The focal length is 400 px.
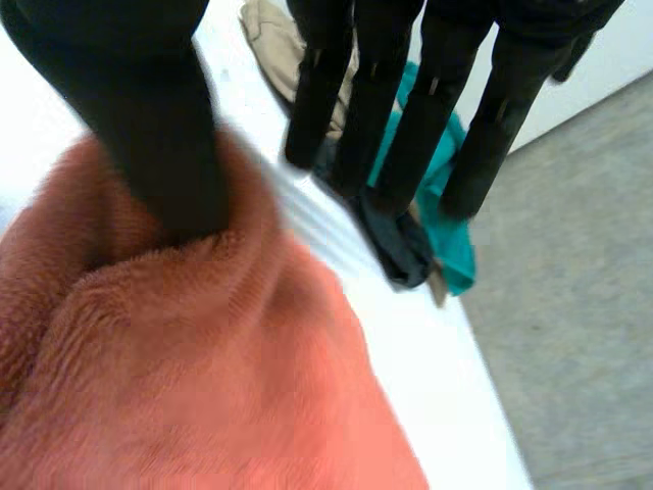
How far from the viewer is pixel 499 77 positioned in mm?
108

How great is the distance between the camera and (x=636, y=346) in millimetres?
550

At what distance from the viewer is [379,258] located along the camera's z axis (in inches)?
18.51

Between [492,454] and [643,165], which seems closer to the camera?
[492,454]

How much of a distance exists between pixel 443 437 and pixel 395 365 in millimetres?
84

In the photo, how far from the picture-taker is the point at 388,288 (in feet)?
1.478

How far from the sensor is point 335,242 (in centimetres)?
39.8

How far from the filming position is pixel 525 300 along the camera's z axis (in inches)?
26.70

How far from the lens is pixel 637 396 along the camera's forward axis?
525 mm

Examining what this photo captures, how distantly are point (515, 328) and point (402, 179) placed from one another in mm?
629

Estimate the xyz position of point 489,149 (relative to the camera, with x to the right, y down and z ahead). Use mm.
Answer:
(48, -27, 116)

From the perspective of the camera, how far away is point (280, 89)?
1.469ft

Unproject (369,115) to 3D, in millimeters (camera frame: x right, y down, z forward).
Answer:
(15, -42, 133)

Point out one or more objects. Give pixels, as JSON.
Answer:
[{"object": "orange towel", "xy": [205, 388]}]

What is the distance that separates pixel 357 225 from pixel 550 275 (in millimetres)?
404

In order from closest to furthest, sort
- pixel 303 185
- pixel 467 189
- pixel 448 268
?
pixel 467 189, pixel 303 185, pixel 448 268

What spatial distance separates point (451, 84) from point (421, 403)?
0.323 m
